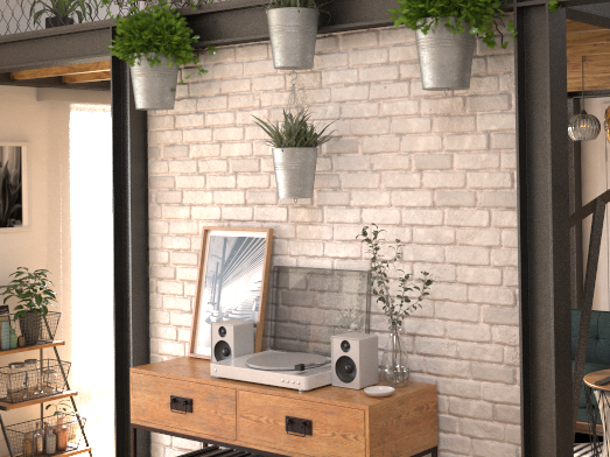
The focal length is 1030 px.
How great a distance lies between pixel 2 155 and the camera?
22.0 feet

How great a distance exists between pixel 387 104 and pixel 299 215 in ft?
2.14

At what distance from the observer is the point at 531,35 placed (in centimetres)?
359

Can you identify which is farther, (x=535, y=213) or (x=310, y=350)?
(x=310, y=350)

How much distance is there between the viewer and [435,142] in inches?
155

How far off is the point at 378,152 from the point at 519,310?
90 cm

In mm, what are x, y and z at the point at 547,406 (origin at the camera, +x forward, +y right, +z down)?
(3637, 853, 624)

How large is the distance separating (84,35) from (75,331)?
2.54 metres

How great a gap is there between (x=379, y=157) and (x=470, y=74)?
61cm

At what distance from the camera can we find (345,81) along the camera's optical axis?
4199mm

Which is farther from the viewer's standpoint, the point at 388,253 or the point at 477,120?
the point at 388,253

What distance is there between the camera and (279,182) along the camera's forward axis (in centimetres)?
413

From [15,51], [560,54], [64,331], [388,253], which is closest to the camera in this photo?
[560,54]

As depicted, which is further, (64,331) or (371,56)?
(64,331)

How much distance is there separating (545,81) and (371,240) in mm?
910

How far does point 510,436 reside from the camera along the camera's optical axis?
3.79 metres

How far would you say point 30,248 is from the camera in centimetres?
691

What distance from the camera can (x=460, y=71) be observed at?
11.8 feet

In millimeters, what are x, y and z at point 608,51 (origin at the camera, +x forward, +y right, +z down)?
(5293, 1593, -926)

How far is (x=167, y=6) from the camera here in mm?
4650

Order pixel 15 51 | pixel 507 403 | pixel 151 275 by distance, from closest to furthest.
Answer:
1. pixel 507 403
2. pixel 151 275
3. pixel 15 51

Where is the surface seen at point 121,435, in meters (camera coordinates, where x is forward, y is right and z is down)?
(5.14, -0.88, 0.99)

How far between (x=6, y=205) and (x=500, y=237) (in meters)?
3.96
